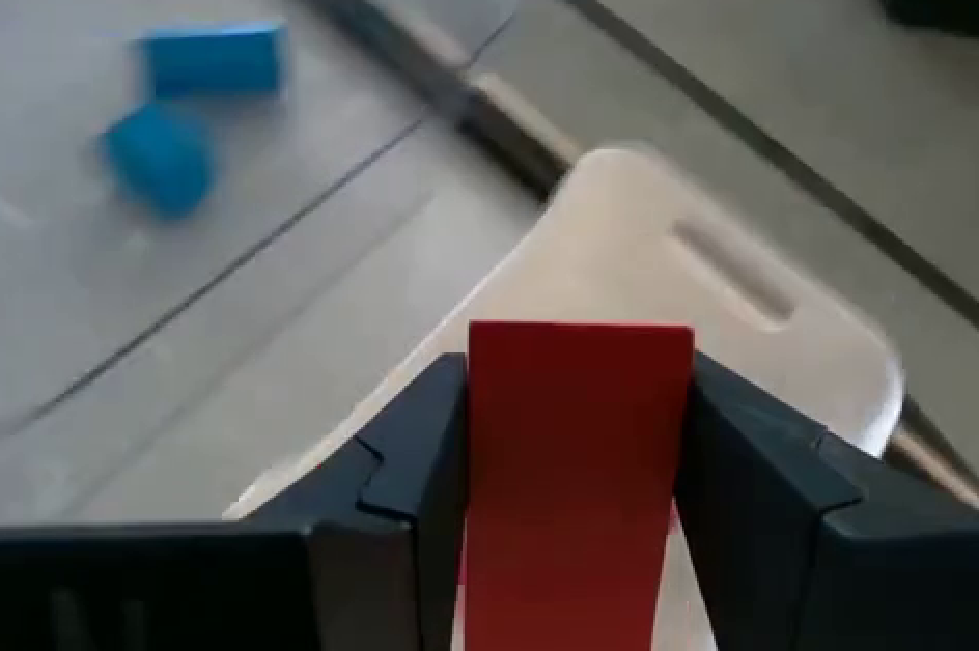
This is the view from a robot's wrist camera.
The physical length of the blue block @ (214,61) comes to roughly 55 millimeters.
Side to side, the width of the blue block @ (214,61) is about 29 millimeters.
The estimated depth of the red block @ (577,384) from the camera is 93 millimeters.
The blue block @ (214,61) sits 289 millimeters from the camera.
